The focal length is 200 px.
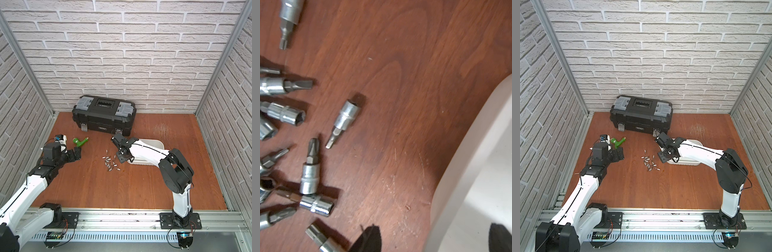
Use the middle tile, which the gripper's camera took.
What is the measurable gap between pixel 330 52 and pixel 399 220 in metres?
0.119

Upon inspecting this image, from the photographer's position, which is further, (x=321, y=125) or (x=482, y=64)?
(x=321, y=125)

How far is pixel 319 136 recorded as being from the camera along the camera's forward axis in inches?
5.91

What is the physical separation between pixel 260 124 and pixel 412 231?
0.120 metres

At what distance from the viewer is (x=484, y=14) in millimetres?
125

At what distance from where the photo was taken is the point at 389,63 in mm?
138

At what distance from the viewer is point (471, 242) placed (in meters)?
0.140

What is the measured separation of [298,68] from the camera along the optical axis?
0.147m

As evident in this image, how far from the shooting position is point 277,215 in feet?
0.504

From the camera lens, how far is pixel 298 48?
145 mm

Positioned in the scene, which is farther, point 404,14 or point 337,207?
point 337,207

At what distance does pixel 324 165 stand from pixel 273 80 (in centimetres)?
5.8

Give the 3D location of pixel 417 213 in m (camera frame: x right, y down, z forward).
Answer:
(0.024, 0.060, 0.146)

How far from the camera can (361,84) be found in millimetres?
142

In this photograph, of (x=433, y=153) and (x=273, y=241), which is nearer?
(x=433, y=153)

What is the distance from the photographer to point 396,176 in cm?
14.5

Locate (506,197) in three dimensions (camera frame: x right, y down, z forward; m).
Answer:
(0.091, 0.051, 0.135)

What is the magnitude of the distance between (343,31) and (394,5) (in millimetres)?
37

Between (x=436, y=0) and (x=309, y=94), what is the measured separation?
0.102m

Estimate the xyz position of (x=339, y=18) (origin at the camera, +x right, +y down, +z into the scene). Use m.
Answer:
(-0.028, -0.064, 0.139)

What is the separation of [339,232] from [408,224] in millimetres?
49
